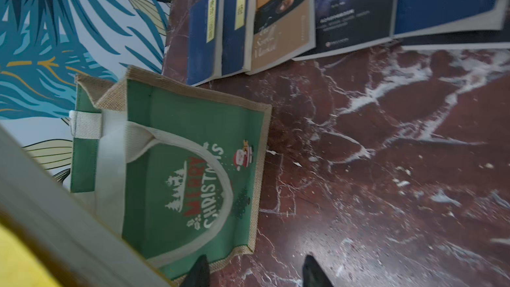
Q1. The white handle is fixed in place; which horizontal direction should the brown book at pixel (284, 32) be shifted to reach it?
A1. left

Q2. quick depth q: does the white handle need to go farther from the cam or closer to the cam to get to the brown book?
A2. farther

Q3. To get the brown book onto the white handle, is the required image direction down or up?
A3. down

